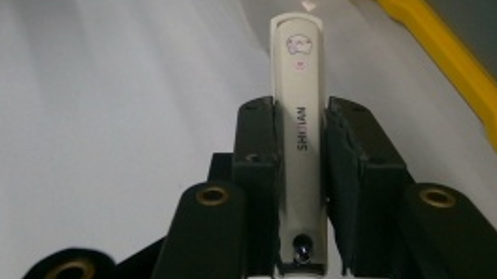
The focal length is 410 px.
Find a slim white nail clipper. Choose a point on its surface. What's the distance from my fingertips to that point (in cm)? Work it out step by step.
Where the fingertips would meet: at (291, 123), depth ≈ 11.2 cm
Slim white nail clipper: at (296, 29), depth ≈ 9.4 cm
Forward = object depth - fingertip depth = 9.4 - 11.2 = -1.8 cm
Right of the fingertips ≈ 0.0 cm
Down from the fingertips ≈ -2.3 cm
Distance = √(forward² + right² + down²) = √((-1.8)² + 0.0² + (-2.3)²) = 2.9 cm
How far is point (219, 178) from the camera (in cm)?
8.6
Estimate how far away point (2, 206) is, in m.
0.244
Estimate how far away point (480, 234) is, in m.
0.058
